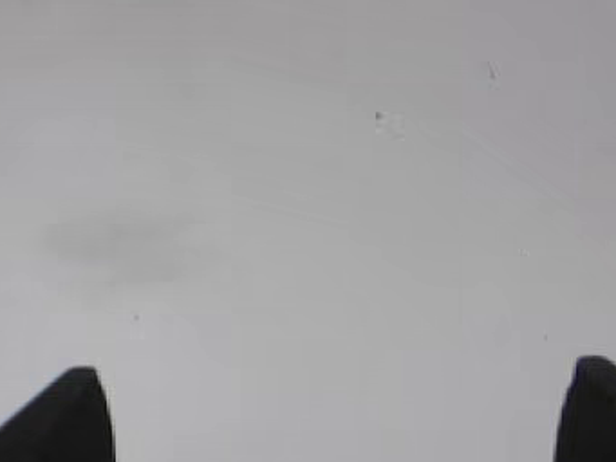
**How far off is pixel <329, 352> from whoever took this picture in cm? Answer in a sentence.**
Its depth is about 31.0 cm.

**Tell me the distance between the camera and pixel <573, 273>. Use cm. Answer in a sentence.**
Its depth is about 32.3 cm.

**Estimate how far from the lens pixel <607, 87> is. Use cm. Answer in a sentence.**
Its depth is about 36.0 cm.

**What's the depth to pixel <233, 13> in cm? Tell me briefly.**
37.7 cm, roughly.

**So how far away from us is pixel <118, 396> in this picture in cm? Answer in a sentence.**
Its depth is about 30.2 cm.

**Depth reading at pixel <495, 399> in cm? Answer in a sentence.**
Pixel <495, 399> sits about 30.2 cm away.

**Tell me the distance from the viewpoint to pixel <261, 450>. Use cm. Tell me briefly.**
Roughly 29.4 cm from the viewpoint.

